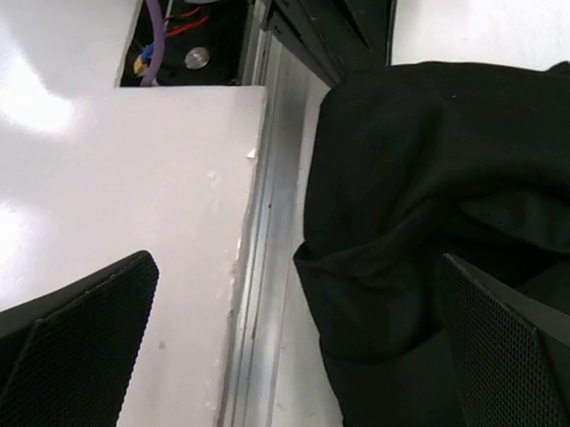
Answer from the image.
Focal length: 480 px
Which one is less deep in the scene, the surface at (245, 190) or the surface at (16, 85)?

The surface at (245, 190).

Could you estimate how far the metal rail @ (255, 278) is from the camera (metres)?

0.33 m.

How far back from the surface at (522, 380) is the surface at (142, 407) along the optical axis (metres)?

0.22 m.

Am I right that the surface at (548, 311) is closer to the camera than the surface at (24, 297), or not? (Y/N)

Y.

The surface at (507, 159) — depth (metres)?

0.20 m.

